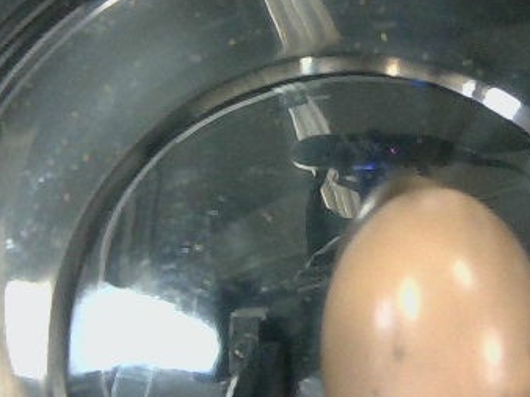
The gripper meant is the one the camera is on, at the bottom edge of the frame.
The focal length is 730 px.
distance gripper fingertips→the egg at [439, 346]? 1.2in.
